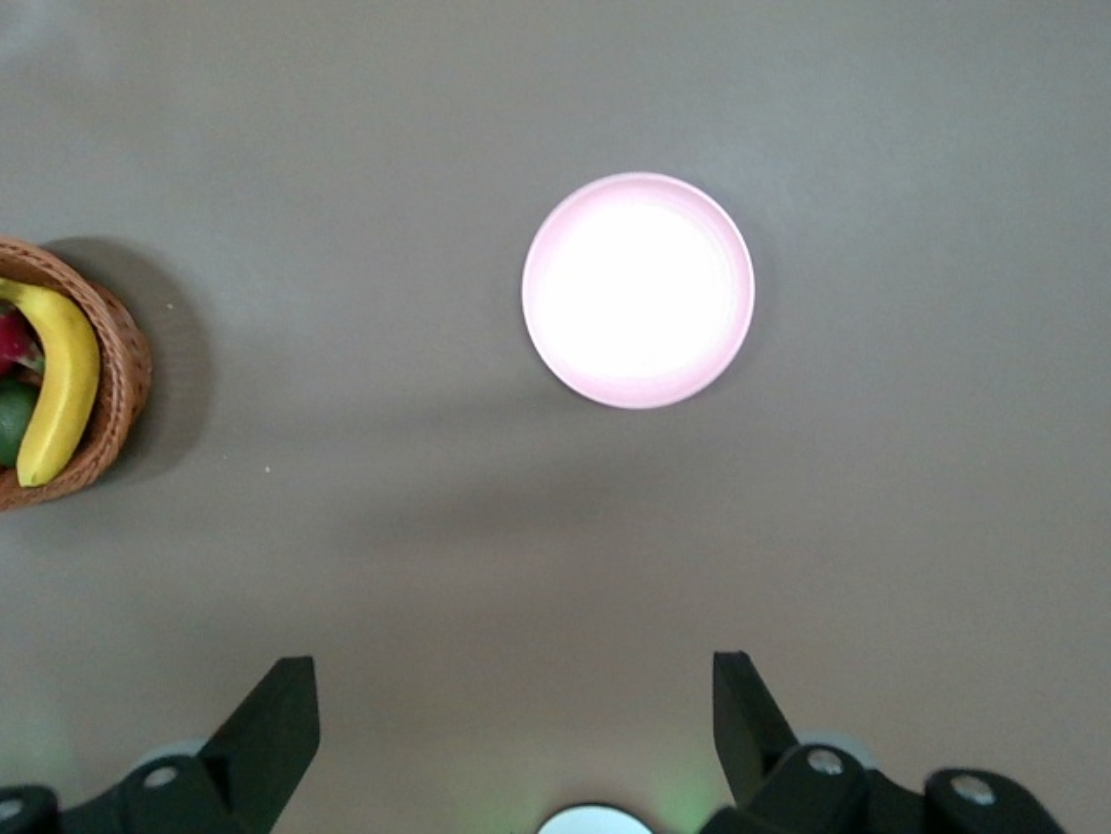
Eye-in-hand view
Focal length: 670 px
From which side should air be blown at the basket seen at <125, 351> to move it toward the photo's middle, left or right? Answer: left
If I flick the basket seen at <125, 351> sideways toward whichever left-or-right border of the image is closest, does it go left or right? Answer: left
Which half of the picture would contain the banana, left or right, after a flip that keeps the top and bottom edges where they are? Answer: right
